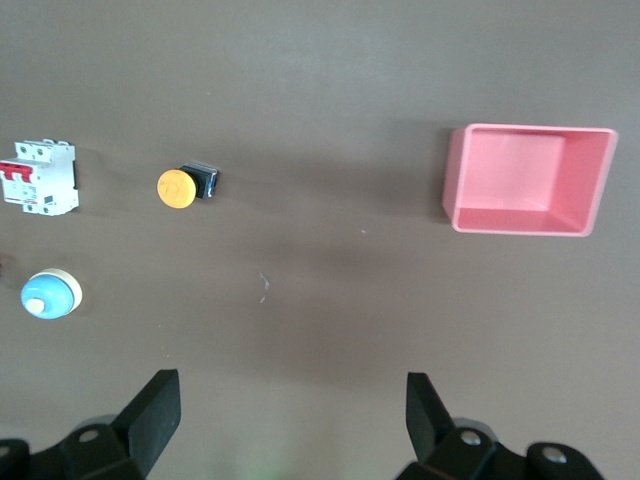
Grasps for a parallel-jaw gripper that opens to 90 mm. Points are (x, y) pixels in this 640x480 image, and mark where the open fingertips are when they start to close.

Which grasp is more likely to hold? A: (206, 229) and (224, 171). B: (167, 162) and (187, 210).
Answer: B

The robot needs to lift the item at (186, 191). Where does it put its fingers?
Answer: [[171, 158], [200, 207]]

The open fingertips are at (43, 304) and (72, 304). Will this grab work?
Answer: No

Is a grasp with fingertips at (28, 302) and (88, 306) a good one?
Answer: Yes

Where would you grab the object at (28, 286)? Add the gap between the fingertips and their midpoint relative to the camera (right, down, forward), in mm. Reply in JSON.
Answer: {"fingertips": [[32, 267], [77, 315]], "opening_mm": 83, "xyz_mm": [-348, 66, 500]}

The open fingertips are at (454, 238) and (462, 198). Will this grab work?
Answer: No

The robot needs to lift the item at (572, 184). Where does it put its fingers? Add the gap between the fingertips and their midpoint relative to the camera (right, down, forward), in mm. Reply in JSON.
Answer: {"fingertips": [[504, 241], [509, 205]], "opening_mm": 42, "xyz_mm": [208, -20, 435]}

